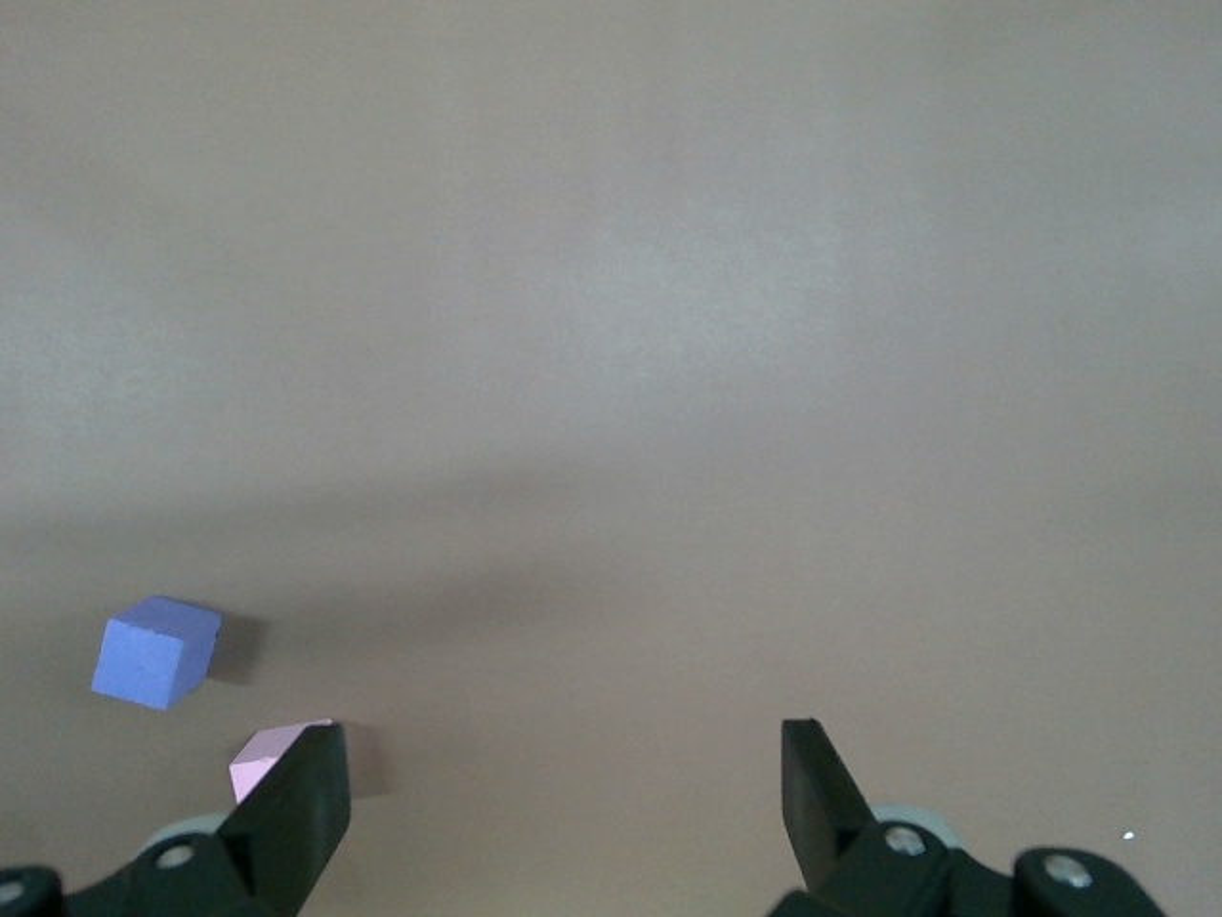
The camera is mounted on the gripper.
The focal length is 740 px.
Input: Does the purple block surpass 4.9 cm in width?
Output: yep
Input: Compute the depth of the purple block in camera coordinates. (in centimeters) No need to be exact.
Output: 55 cm
